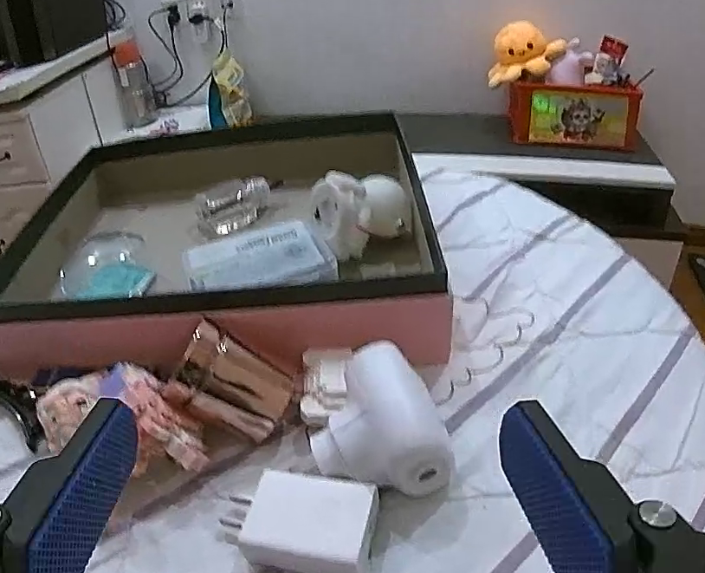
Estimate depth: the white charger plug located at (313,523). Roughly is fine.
I'd estimate 20 cm.
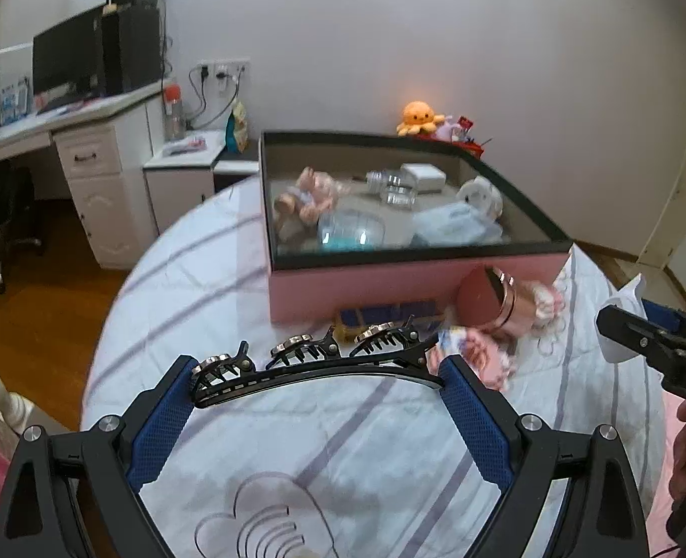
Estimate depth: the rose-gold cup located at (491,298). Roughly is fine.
I'd estimate 20 cm.
